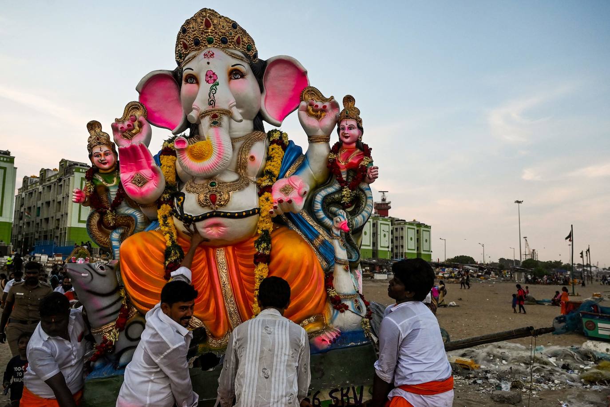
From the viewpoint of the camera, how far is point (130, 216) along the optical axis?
15.1 ft

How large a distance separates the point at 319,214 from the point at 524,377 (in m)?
3.97

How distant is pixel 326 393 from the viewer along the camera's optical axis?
3932 millimetres

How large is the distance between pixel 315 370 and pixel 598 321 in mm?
8067

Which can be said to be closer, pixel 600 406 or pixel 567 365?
pixel 600 406

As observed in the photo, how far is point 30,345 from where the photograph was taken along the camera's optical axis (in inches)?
115

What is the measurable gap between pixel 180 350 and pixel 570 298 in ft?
84.3

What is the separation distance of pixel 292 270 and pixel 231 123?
1683 millimetres

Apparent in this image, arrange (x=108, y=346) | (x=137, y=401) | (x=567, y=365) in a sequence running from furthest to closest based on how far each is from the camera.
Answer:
(x=567, y=365) > (x=108, y=346) > (x=137, y=401)

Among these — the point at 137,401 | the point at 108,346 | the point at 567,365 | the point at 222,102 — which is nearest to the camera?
the point at 137,401

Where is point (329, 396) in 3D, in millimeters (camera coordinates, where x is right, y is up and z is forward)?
(214, -1699, 3928)

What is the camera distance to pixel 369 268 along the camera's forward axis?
143 feet

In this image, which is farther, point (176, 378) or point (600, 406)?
point (600, 406)

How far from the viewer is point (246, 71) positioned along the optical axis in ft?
15.3

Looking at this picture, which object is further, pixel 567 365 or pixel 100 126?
pixel 567 365

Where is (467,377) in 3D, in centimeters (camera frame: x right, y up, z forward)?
(227, -243, 621)

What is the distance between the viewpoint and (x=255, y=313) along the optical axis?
3.96 meters

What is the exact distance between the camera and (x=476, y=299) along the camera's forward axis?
22.7 m

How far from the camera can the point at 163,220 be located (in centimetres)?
429

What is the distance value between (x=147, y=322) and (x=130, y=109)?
287 centimetres

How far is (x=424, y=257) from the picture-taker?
62688 mm

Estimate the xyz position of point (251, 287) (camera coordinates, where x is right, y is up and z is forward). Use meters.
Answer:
(-0.50, -0.79, 4.19)

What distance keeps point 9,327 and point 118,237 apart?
1819 millimetres
